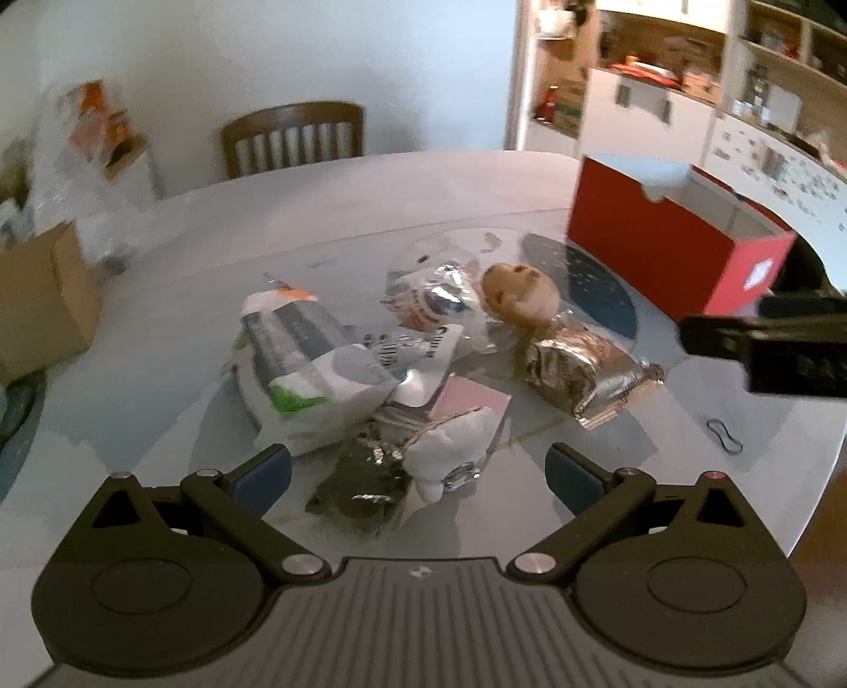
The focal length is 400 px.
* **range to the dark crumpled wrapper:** 7.8 in
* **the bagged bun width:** 1.9 in
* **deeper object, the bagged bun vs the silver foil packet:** the bagged bun
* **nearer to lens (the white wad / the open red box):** the white wad
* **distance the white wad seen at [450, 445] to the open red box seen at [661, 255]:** 12.2 in
